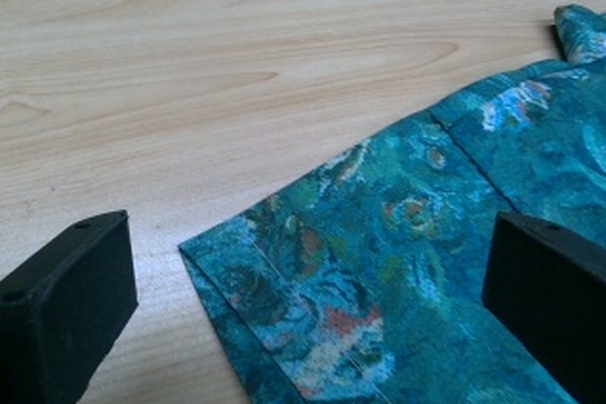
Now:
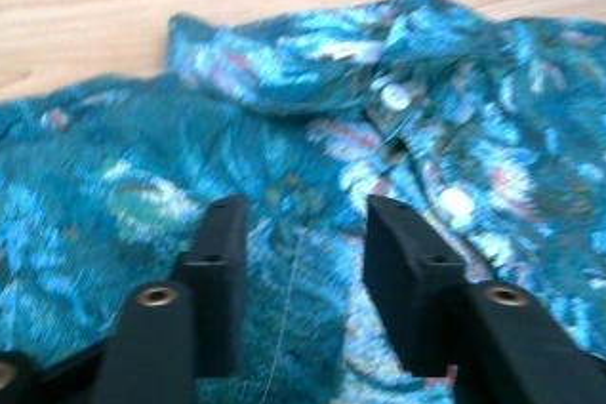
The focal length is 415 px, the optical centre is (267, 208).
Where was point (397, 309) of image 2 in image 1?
on the gripper
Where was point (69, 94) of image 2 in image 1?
[533, 70]
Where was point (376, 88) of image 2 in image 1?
out of view
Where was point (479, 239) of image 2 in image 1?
out of view
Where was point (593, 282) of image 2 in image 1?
out of view
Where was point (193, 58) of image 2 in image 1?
[602, 45]
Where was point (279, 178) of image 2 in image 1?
out of view
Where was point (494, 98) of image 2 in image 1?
out of view
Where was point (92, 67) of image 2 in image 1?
[498, 46]
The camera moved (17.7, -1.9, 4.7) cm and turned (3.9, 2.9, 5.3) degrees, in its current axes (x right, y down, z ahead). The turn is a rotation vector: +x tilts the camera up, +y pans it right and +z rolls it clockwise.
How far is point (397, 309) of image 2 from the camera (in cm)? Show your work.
In image 1: it moves with the camera, so can't triangulate
Estimated depth ≈ 8.1 cm
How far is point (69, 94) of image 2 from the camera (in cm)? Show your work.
In image 1: (533, 70)
Lens distortion: small
Corrected for the turn = (533, 70) rotated by (-3.9, -2.9, -5.3) degrees = (487, 83)
Disparity in x = 487 − 69 = 418 px
Pixels from centre = 487 − 267 = 220 px
Depth = (focal length × move right − pixels from centre × move ahead) ÷ disparity = (415 × 17.7 − 220 × 4.7) ÷ 418 = (7345.5 − 1034) ÷ 418 = 6311.5 ÷ 418 = 15.1 cm
